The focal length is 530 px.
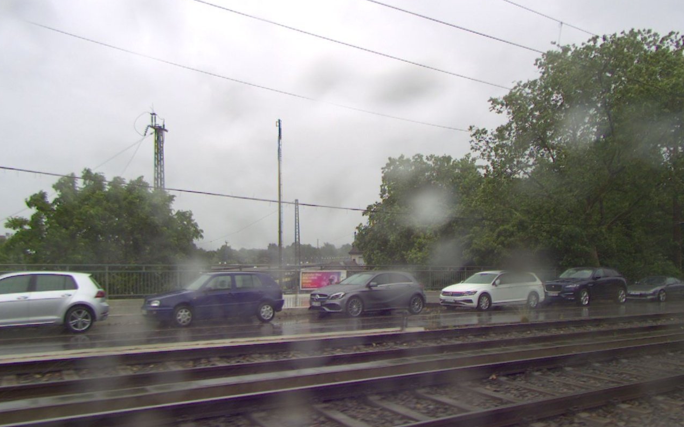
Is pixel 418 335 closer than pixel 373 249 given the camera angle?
Yes

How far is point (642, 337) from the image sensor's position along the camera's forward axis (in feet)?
32.2

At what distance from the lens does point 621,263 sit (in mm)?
36249

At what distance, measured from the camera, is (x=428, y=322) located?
1179cm

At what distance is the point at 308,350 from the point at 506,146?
98.9 ft

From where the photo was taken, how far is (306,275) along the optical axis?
23.2 metres

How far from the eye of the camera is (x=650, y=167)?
3218 cm

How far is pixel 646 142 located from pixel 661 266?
8730mm

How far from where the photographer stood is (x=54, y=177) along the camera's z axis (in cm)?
2263

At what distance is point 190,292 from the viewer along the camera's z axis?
13.9 meters

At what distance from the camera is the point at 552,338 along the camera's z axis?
28.3ft

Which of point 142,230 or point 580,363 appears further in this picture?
point 142,230

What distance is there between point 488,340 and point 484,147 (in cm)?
3219

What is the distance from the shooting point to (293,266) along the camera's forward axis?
22.8 m

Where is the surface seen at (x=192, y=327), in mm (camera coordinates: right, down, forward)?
(-4017, 2936, 13875)

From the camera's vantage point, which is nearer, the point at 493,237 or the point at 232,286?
the point at 232,286

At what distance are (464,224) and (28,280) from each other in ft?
96.2

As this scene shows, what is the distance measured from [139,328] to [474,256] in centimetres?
2231

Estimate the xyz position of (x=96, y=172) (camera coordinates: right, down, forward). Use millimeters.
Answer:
(-11999, -1935, 25656)

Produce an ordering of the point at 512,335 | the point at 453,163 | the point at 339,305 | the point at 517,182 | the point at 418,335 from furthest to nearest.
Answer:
1. the point at 453,163
2. the point at 517,182
3. the point at 339,305
4. the point at 418,335
5. the point at 512,335

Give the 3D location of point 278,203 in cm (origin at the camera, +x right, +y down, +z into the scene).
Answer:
(-846, -123, 7088)

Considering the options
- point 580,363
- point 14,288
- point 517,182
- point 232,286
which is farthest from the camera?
point 517,182

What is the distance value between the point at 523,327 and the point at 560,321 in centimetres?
139
